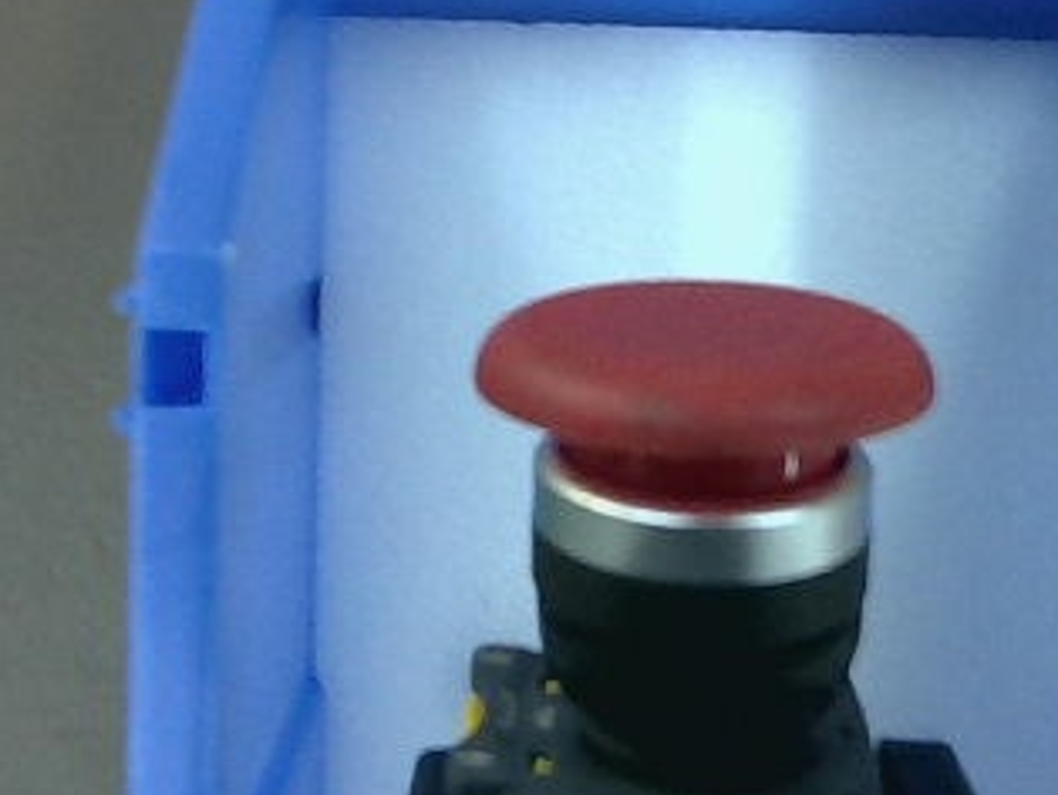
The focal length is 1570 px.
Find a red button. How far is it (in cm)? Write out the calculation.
Position in the image: (675, 392)
Edge pixels: (483, 392), (931, 392)
Size in pixels = 931 - 483 = 448 px
Actual size ≈ 3.9 cm
Distance from the camera = focal length · actual size / size in pixels = 1570 · 3.9 / 448 = 13.7 cm
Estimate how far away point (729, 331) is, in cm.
14.4
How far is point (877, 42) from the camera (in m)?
0.32
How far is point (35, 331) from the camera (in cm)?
34.2
